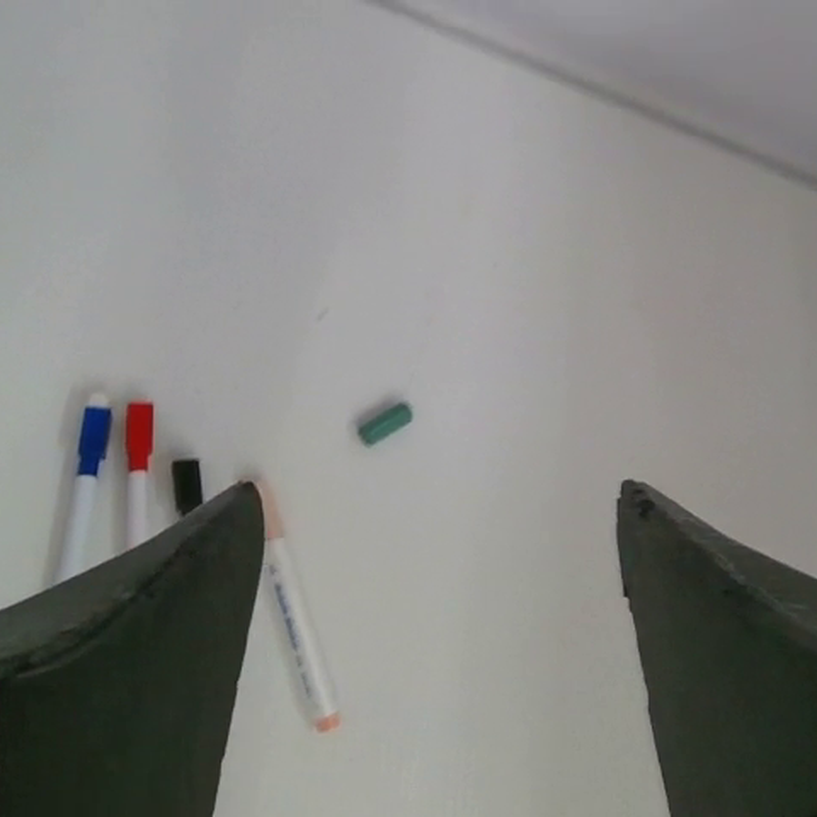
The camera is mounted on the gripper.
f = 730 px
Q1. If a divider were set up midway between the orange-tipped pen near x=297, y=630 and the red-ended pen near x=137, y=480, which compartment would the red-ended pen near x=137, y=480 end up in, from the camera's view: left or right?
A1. Left.

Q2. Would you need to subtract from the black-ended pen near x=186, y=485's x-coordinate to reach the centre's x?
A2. No.

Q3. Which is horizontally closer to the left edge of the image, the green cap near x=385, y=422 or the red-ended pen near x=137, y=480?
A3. The red-ended pen.

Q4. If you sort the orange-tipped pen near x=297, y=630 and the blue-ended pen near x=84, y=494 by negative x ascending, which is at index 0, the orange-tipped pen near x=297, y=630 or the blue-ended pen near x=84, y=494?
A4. The orange-tipped pen.

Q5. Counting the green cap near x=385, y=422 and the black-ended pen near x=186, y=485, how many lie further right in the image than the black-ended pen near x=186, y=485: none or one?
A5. One.

